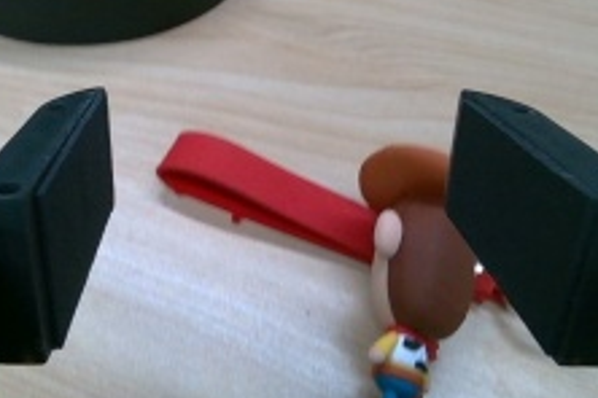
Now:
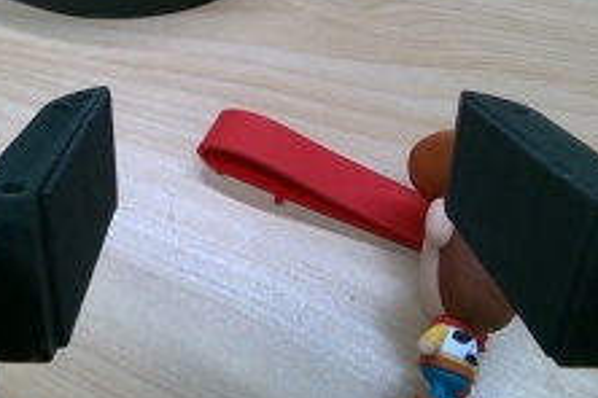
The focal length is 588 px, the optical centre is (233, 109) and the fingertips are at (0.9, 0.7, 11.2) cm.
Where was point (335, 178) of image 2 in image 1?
[291, 196]
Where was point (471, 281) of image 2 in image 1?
[421, 289]
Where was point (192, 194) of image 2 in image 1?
[151, 216]
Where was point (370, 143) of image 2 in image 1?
[324, 163]
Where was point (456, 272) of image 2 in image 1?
[405, 282]
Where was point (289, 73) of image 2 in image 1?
[247, 97]
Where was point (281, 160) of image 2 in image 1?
[239, 179]
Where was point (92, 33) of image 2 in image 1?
[54, 60]
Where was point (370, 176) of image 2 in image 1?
[324, 193]
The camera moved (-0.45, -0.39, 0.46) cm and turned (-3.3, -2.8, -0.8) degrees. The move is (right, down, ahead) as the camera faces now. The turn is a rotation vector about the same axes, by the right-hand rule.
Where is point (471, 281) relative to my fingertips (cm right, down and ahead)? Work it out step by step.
Match in image 1: (421, 289)
Lens distortion: small, but the point shifts too little to triangulate reliably
Depth ≈ 13.1 cm
Right of the camera = (x − centre x) × depth / focal length = (471 − 233) × 13.1 / 588 = 5.3 cm
Down from the camera = (y − centre y) × depth / focal length = (281 − 109) × 13.1 / 588 = 3.8 cm
Offset = (right, down, depth) − fingertips = (5.3, 3.8, 13.1) − (0.9, 0.7, 11.2) = (4.4, 3.1, 1.9) cm
Between the fingers? no
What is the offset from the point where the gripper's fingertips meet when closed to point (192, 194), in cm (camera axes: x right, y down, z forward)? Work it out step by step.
Match in image 1: (151, 216)
Lens distortion: small
With the camera's turn undone = (151, 216) rotated by (3.3, 2.8, 0.8) degrees = (179, 180)
Disparity in y = 180 − 194 = -14 px
Pixels from centre = 180 − 109 = 71 px
Depth = (focal length × move down − pixels from centre × move ahead) / disparity = (588 × (-0.39) − 71 × 0.46) / (-14) = (-229.32 − 32.66) / (-14) = -261.98 / (-14) = 18.7 cm
Right of the camera = (x − centre x) × depth / focal length = (192 − 233) × 18.7 / 588 = -1.3 cm
Down from the camera = (y − centre y) × depth / focal length = (194 − 109) × 18.7 / 588 = 2.7 cm
Offset = (right, down, depth) − fingertips = (-1.3, 2.7, 18.7) − (0.9, 0.7, 11.2) = (-2.2, 2.0, 7.5) cm
Between the fingers? no
